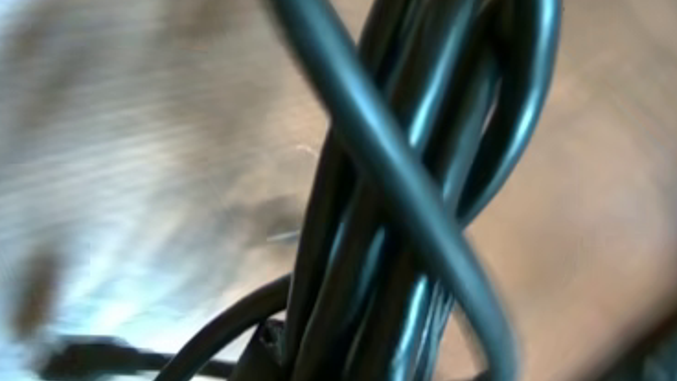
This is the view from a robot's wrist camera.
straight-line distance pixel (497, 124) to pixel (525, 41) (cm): 1
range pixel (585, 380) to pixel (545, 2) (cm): 39
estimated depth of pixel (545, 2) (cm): 6
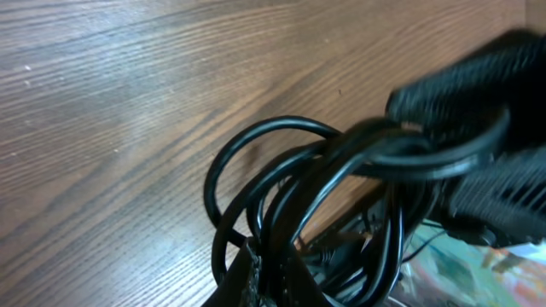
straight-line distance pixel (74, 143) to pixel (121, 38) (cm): 9
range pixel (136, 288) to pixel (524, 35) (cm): 33
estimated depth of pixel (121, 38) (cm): 22
